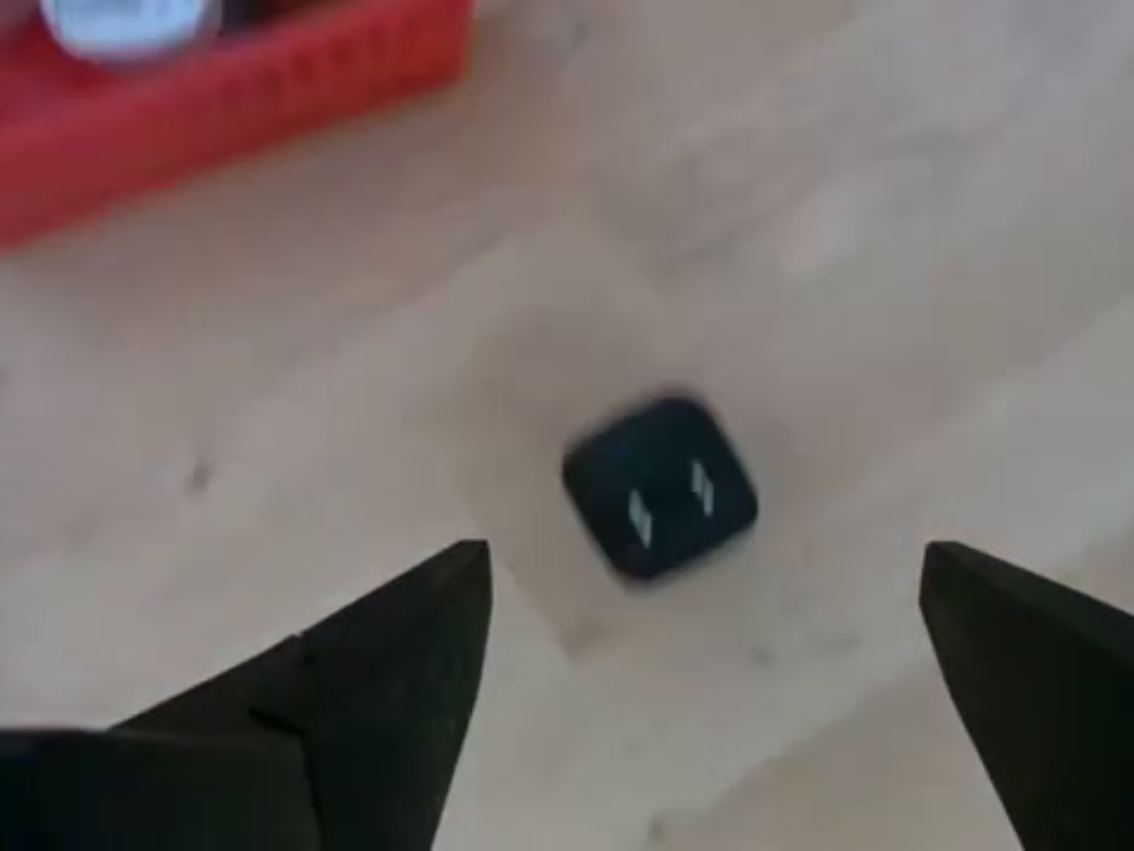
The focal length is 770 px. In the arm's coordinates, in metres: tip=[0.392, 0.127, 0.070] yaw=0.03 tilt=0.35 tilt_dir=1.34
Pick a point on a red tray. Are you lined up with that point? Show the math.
Red tray: pixel (22, 138)
Where the gripper would land: (672, 534)
Error right in the picture ≈ -0.108 m
Error up in the picture ≈ 0.067 m
Picture right, in the arm's axes = (cos(yaw), sin(yaw)) = (cos(0.03), sin(0.03)) = (1.000, 0.030)
Picture up, in the arm's axes = (-sin(yaw), cos(yaw)) = (-0.030, 1.000)
Move = error right × picture right + error up × picture up = -0.108 × (1.000, 0.030) + 0.067 × (-0.030, 1.000) = (-0.110, 0.064) m
Goal = tip + move = (0.392, 0.127) + (-0.110, 0.064) = (0.282, 0.191) m
Length of the move = √((-0.110)² + 0.064²) = 0.127 m
Lined up (within 0.02 m)? 0.127 ≥ 0.02, so no
